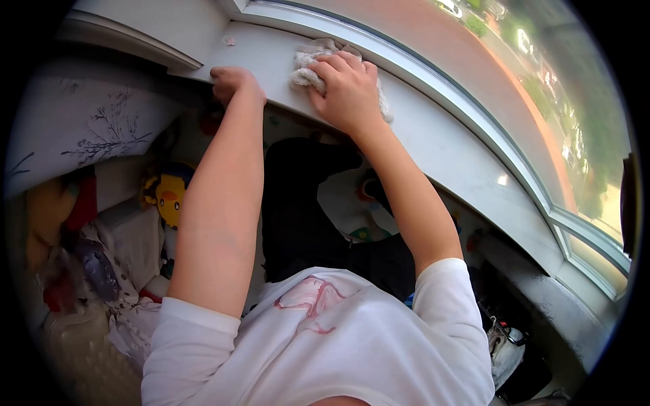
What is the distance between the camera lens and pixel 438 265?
0.24 m

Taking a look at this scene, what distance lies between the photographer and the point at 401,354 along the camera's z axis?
168 millimetres

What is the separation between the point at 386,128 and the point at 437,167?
16.4 centimetres

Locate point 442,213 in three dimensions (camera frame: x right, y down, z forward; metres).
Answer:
(0.177, 0.011, 0.266)

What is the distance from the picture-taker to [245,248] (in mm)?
189

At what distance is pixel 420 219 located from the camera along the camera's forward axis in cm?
27.2

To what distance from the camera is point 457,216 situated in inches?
42.12

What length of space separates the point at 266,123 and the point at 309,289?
770 millimetres

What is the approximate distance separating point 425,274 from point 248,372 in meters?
0.25

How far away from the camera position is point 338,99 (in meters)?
0.24

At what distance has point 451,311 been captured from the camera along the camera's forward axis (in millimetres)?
195

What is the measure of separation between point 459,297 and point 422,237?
0.346 feet

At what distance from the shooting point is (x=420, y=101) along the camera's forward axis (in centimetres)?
31.3

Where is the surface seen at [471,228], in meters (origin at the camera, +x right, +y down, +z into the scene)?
(0.954, 0.142, 1.059)

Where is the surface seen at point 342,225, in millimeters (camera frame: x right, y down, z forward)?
(110, 101, 1063)

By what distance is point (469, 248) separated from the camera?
3.526 feet

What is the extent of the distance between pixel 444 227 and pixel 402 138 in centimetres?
16.9
